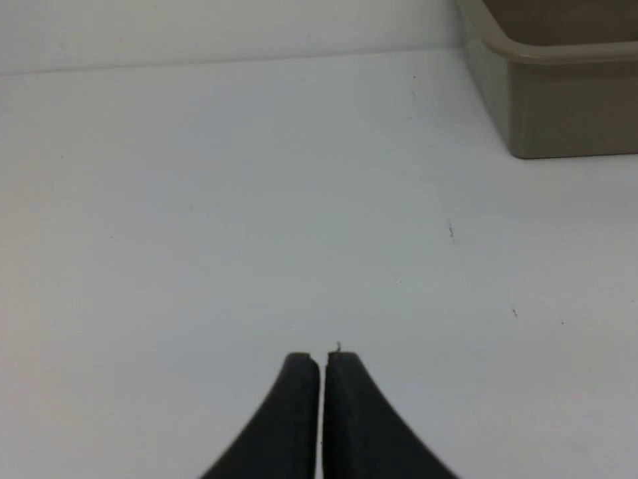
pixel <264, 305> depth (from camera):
326 mm
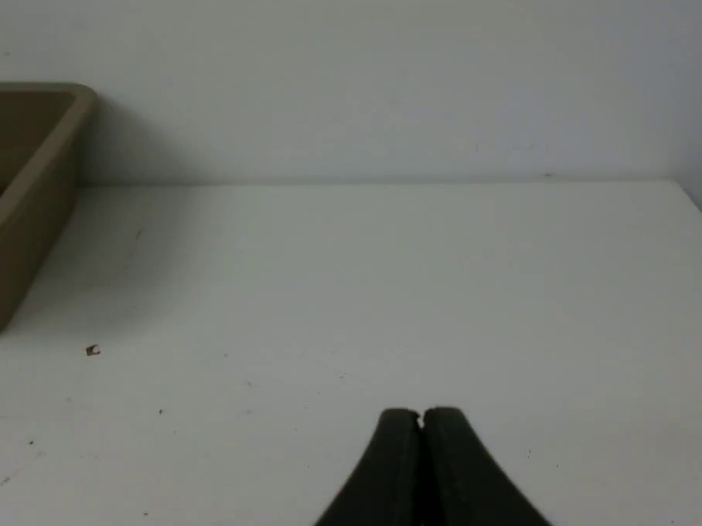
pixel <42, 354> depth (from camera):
442 mm
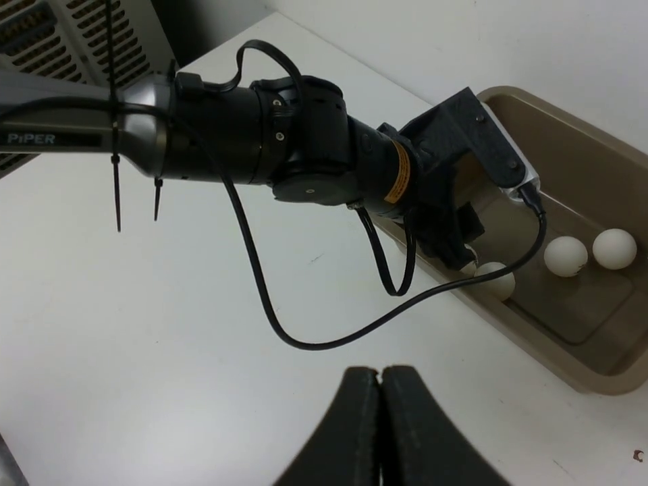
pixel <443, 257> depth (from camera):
484 mm
